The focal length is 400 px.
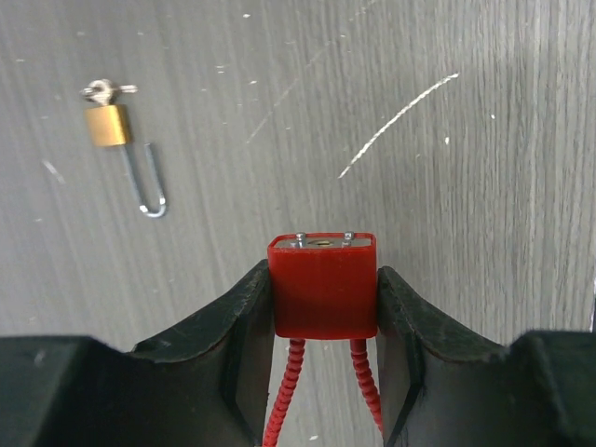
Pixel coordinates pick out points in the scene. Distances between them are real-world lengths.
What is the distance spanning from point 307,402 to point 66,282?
0.243m

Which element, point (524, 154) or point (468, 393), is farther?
point (524, 154)

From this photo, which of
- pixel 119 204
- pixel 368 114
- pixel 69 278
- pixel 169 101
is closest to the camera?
pixel 368 114

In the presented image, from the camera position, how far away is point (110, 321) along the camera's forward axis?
363 mm

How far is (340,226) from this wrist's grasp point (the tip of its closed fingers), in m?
0.087

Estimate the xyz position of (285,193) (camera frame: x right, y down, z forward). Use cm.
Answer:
(-0.7, -1.8, 24.4)

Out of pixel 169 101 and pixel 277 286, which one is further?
pixel 169 101

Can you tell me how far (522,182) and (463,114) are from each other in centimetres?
4.3

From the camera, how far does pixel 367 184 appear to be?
218 millimetres

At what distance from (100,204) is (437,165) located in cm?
25.5

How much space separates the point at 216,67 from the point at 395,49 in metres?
0.106

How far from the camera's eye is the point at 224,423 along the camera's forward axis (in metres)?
0.072

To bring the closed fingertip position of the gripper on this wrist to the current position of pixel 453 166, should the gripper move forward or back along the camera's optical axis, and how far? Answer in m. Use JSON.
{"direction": "forward", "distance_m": 0.046}

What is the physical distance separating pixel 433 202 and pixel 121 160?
0.219m

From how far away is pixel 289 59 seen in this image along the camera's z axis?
0.715 ft

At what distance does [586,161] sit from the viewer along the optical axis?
0.553 ft

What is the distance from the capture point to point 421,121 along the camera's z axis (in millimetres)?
196

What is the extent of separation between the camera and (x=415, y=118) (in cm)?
19.7

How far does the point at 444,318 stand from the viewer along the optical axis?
0.089 m

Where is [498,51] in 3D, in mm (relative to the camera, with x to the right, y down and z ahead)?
(89, -77, 172)

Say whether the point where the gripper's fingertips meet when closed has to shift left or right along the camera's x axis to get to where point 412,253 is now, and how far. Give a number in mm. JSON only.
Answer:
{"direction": "right", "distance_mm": 54}

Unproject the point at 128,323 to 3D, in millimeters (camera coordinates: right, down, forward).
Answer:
(-144, 85, 352)

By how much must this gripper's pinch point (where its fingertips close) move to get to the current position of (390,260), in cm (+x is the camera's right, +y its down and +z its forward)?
(4.4, 0.2, 7.6)

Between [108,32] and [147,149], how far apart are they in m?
0.077

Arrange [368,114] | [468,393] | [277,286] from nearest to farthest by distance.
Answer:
[468,393]
[277,286]
[368,114]

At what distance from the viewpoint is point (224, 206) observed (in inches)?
10.52

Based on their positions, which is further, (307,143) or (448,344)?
(307,143)
